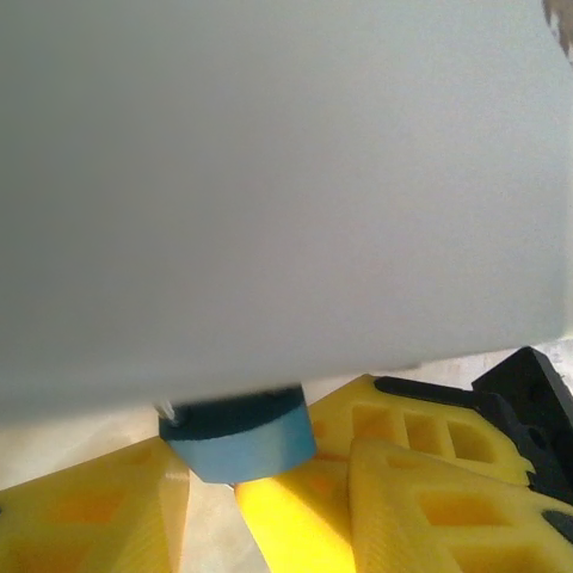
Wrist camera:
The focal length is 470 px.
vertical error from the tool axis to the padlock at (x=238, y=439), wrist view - up: 0.016 m
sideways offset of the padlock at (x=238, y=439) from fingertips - left: 0.005 m
